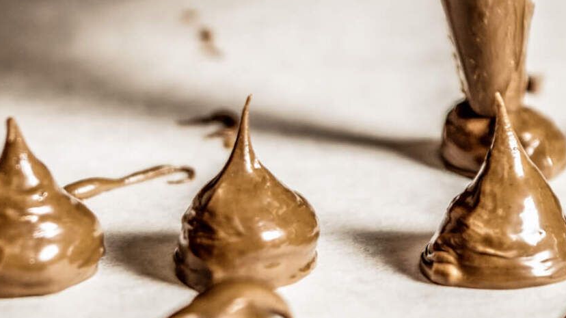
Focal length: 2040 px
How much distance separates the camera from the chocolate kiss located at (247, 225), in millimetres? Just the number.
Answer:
433
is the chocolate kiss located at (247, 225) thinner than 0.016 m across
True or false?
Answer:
False.
